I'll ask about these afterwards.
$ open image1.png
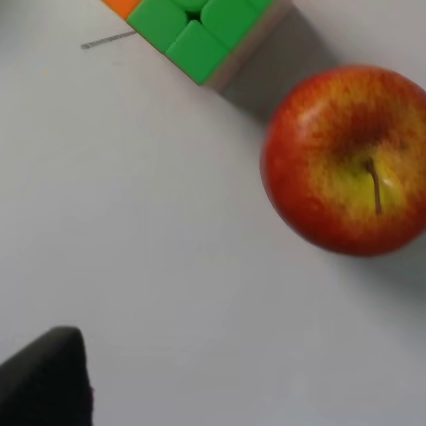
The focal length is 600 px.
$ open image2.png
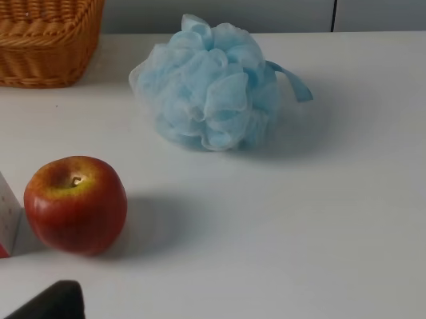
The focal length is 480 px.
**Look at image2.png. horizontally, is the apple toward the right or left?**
Left

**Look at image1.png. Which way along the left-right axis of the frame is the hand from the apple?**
Left

